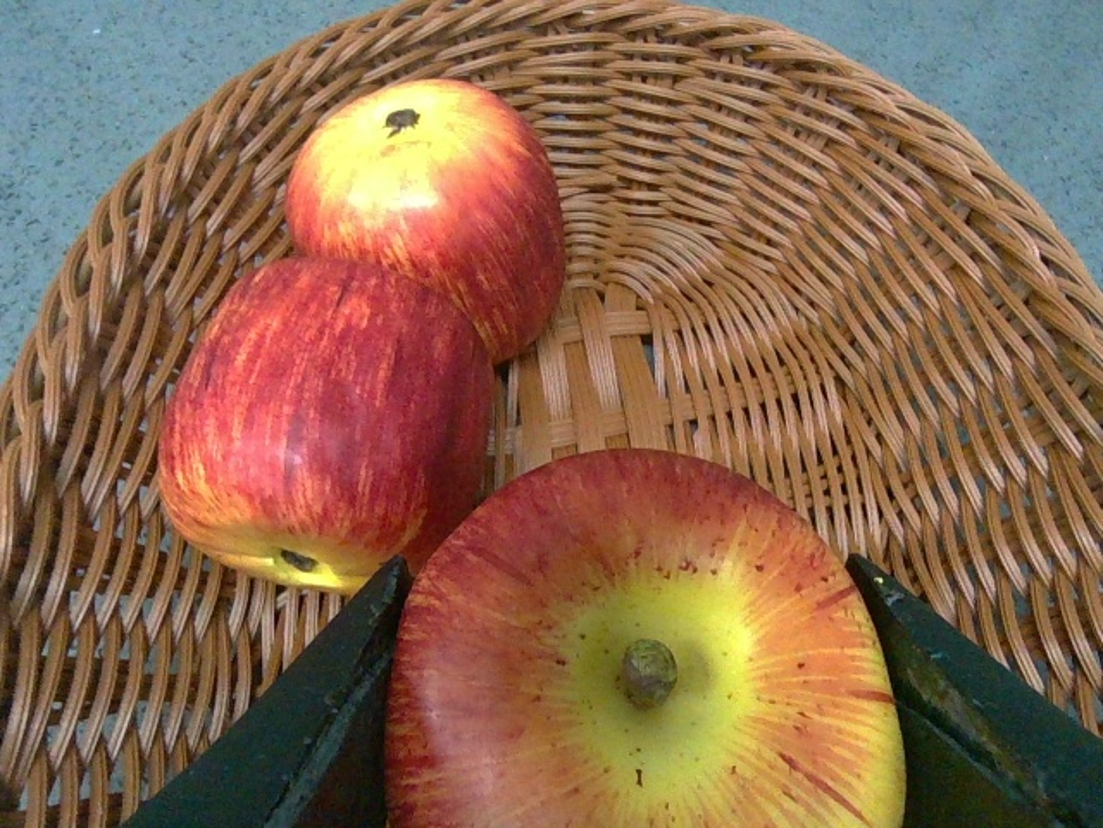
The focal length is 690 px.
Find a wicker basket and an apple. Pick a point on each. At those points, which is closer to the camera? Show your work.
Wicker basket: at (817, 301), depth: about 21.4 cm
Apple: at (638, 646), depth: about 7.7 cm
Comparison: 7.7 < 21.4
Closer: apple
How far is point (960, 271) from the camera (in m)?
0.181
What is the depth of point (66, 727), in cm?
12.4
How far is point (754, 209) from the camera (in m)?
0.222
